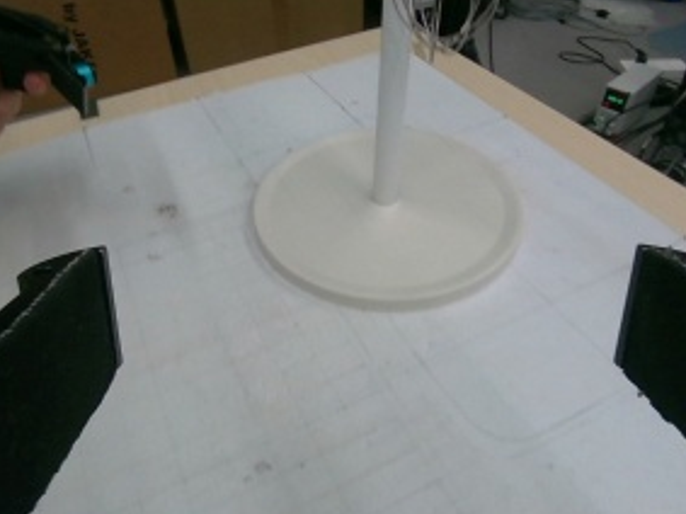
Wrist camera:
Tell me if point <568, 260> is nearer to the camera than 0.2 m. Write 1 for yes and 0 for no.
0
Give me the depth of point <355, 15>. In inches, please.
81.5 in
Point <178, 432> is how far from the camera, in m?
0.289 m
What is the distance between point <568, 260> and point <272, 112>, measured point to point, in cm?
31.9 cm
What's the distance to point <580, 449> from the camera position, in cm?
28.2 cm
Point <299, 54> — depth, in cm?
67.2 cm
